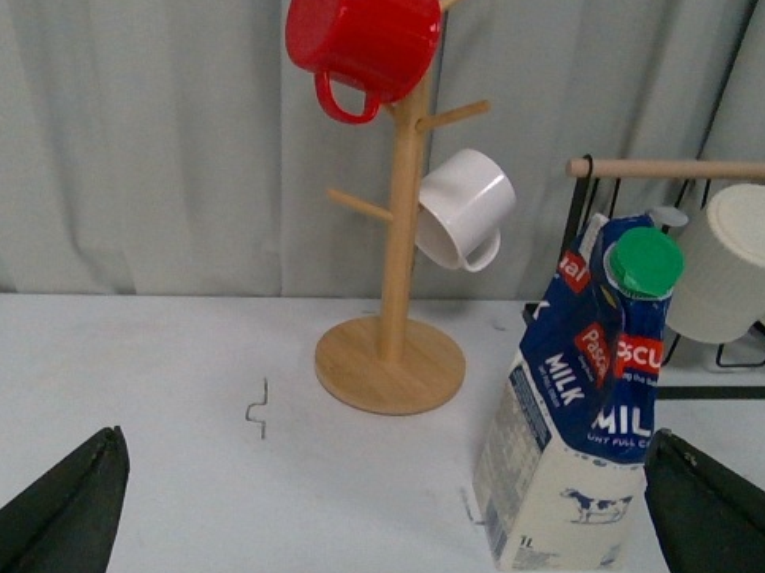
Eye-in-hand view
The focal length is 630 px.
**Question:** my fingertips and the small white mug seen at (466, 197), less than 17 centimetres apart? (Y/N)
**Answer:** N

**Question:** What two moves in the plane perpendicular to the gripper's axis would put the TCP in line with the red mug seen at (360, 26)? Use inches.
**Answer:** 0.6 inches to the right, then 1.1 inches up

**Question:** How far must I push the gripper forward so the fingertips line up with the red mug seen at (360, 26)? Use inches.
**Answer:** 11.5 inches

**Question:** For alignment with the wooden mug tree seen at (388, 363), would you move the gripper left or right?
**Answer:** Right

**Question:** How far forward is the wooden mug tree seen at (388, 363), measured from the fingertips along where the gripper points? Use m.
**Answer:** 0.345 metres

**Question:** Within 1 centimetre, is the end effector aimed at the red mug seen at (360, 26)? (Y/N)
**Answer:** N

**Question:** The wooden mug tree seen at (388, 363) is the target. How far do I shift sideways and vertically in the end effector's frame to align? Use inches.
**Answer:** 2.0 inches to the right, then 9.2 inches down

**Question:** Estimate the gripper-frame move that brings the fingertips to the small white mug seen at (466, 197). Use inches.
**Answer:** 3.9 inches to the right, then 3.7 inches down, then 13.9 inches forward

